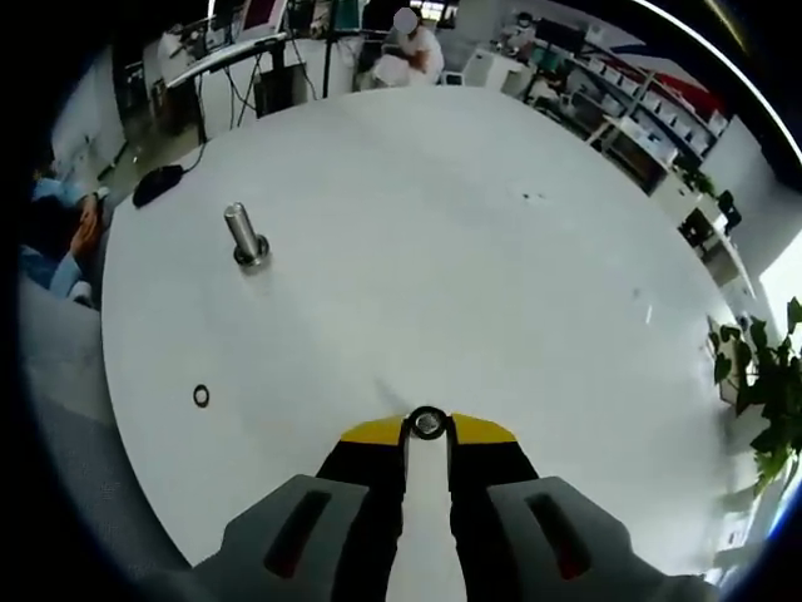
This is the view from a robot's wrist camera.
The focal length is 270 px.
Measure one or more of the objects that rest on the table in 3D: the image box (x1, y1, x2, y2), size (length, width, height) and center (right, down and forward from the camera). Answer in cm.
1. metal bolt: [224, 203, 269, 268]; [3.3, 2.2, 6.7]; [-13.3, -5.0, 19.7] cm

